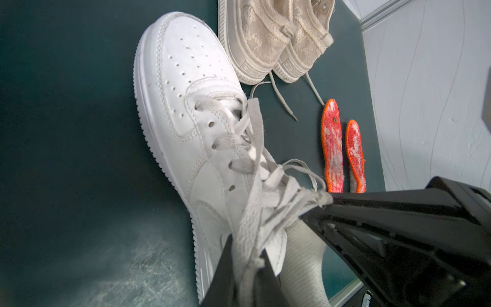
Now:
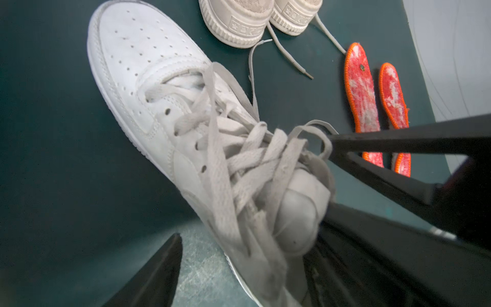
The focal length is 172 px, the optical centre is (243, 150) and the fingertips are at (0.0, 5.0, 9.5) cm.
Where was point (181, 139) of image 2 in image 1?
[218, 153]
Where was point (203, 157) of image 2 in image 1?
[234, 177]
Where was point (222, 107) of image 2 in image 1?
[249, 138]
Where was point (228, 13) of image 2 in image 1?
[243, 57]
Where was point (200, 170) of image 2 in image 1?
[227, 188]
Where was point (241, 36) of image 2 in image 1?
[248, 75]
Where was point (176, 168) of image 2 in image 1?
[200, 177]
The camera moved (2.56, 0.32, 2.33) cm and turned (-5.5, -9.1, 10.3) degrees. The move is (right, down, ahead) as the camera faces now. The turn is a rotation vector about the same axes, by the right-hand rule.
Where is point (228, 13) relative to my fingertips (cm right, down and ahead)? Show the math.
Match in image 1: (243, 57)
Lens distortion: small
With the camera's turn undone = (243, 57) rotated by (5.5, 9.1, -10.3) degrees = (252, 33)
Disparity in x = 252 - 228 = 24 px
Pixels from centre = 252 - 243 = 9 px
Depth = (focal length * move right - pixels from centre * move ahead) / disparity = (172 * 2.56 - 9 * 2.33) / 24 = (440.32 - 20.97) / 24 = 419.35 / 24 = 17.5 cm
Right of the camera ~ -1.6 cm
Down from the camera ~ -13.0 cm
From the fingertips = (right, down, depth) - fingertips = (-1.6, -13.0, 17.5) - (0.0, 5.0, 9.5) = (-1.6, -18.0, 8.0) cm
Between the fingers? no
